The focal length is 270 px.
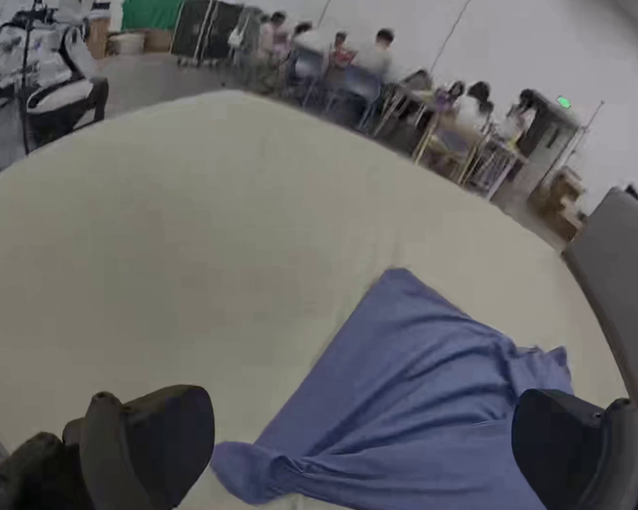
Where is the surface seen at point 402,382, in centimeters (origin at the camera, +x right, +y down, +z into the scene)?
(11.8, 19.0, 36.2)

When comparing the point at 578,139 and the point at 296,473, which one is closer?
the point at 296,473

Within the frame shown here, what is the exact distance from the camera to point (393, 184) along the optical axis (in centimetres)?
94.4

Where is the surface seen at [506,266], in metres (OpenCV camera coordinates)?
(0.633, 0.038, 0.781)

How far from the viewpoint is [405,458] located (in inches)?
10.86

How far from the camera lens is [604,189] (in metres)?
4.017

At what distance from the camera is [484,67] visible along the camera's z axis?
12.951 ft

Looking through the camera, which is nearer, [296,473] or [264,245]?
[296,473]

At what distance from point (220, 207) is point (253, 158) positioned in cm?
27.7

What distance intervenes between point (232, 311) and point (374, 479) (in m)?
0.293

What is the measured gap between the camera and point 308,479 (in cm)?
24.0

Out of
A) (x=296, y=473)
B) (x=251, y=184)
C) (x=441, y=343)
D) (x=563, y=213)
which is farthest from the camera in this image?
(x=563, y=213)

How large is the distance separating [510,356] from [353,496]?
1.333ft

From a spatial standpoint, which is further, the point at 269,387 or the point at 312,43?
the point at 312,43

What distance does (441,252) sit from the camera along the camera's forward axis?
2.271 ft

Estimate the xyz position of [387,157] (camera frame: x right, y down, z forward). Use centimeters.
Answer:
(30.6, -45.9, 119.6)

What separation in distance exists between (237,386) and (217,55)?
19.006ft

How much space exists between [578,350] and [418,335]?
65.0 cm

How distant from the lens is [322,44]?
2.657 m

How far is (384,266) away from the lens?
568 mm

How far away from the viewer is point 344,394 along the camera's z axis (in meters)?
0.325

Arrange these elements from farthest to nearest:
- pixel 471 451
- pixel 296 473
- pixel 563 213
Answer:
pixel 563 213, pixel 471 451, pixel 296 473

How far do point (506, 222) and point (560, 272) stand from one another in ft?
1.278
